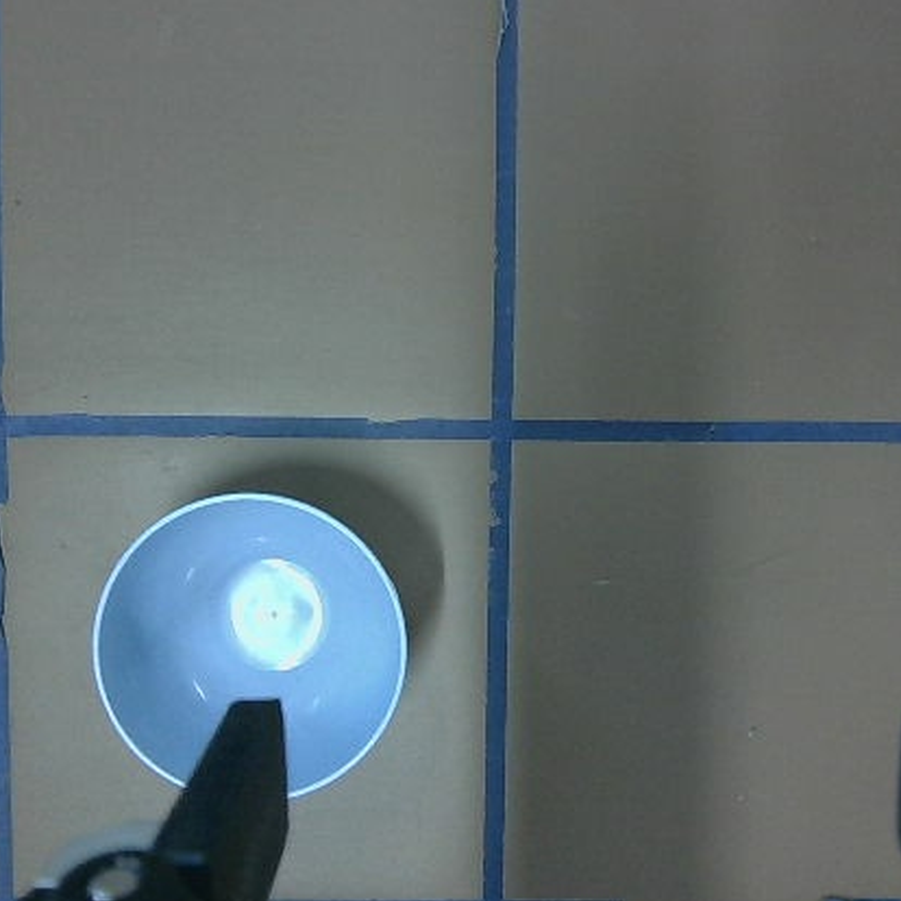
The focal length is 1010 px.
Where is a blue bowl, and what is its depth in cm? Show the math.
Position in the image: (244, 595)
Endpoints: (94, 627), (406, 657)
Size in pixels = √((406 - 94)² + (657 - 627)²) = 313 px
Real size ≈ 13.9 cm
Distance = focal length × real size / size in pixels = 1010 × 13.9 / 313 = 44.9 cm
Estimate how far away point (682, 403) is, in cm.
48.6
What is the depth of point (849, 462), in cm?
48.8
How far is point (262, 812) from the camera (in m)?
0.135
